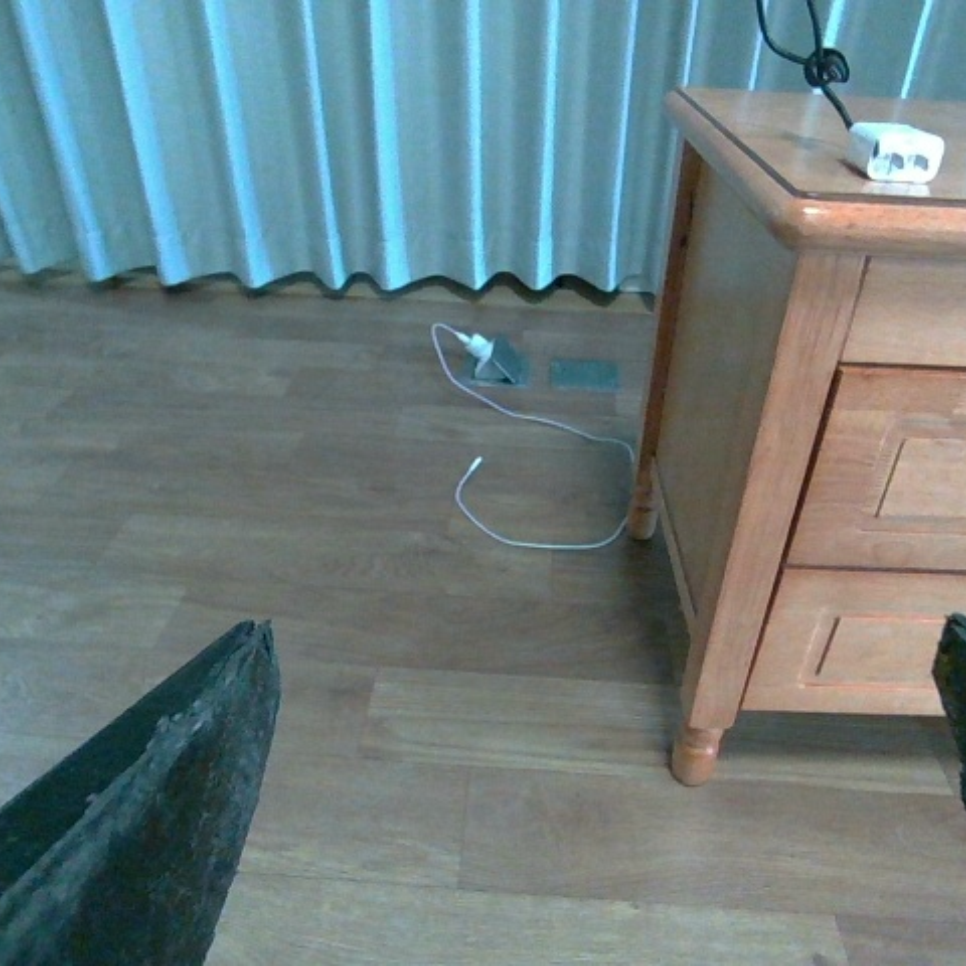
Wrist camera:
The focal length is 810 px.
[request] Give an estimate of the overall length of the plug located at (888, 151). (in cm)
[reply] 5.1 centimetres
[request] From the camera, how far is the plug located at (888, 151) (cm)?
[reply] 42.6 centimetres
